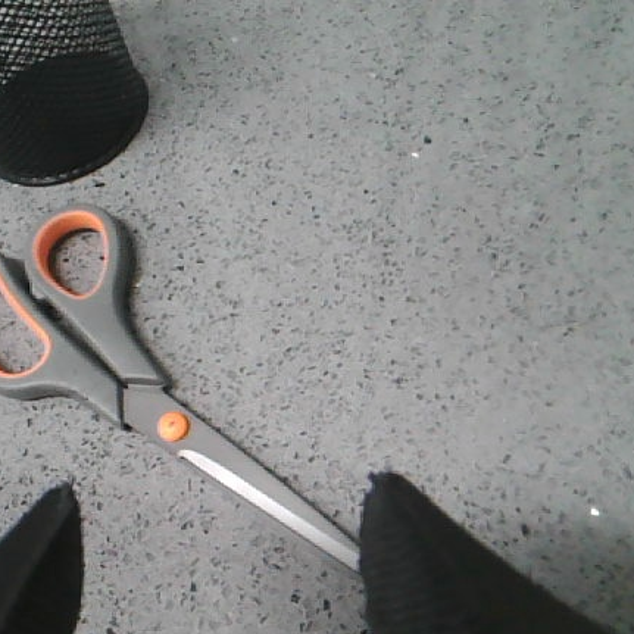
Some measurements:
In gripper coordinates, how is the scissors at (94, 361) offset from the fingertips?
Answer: left by 4.5 cm, down by 2.7 cm, forward by 13.9 cm
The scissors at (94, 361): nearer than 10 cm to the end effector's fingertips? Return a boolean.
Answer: false
